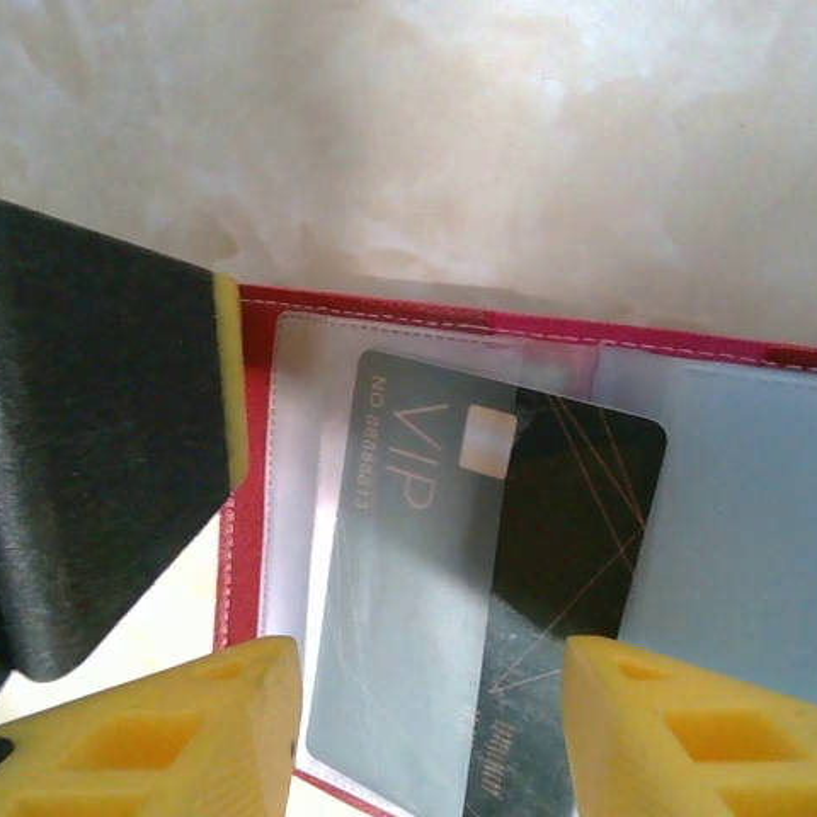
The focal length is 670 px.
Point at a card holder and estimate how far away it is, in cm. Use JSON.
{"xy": [441, 319], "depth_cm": 12.2}
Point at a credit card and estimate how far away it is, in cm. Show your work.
Location: (428, 511)
Edges: (332, 565), (611, 636)
Size in pixels = √((611 - 332)² + (636 - 565)²) = 288 px
Real size ≈ 5.7 cm
Depth = focal length · real size / size in pixels = 670 · 5.7 / 288 = 13.3 cm
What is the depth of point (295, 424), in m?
0.14
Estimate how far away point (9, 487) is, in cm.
7.4
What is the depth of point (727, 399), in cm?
10.3
